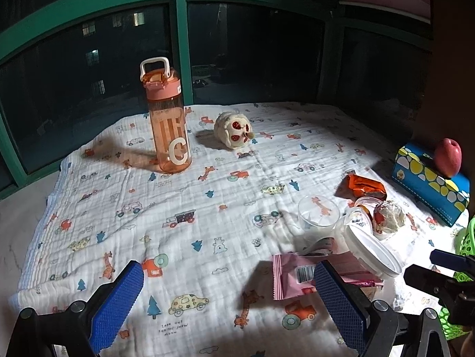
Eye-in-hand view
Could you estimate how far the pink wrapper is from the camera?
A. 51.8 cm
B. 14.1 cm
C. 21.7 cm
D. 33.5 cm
C

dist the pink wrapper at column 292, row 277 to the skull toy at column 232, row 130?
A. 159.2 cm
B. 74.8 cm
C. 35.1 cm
C

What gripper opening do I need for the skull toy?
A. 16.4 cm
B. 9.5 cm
B

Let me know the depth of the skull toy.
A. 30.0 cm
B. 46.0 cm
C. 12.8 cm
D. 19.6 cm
B

